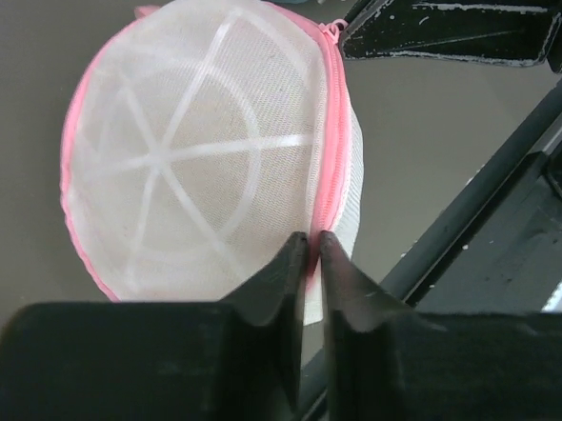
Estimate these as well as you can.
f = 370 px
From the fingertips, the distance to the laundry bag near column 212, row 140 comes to 6cm.
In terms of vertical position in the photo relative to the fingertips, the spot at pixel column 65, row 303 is further down.
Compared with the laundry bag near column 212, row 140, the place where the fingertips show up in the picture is lower.
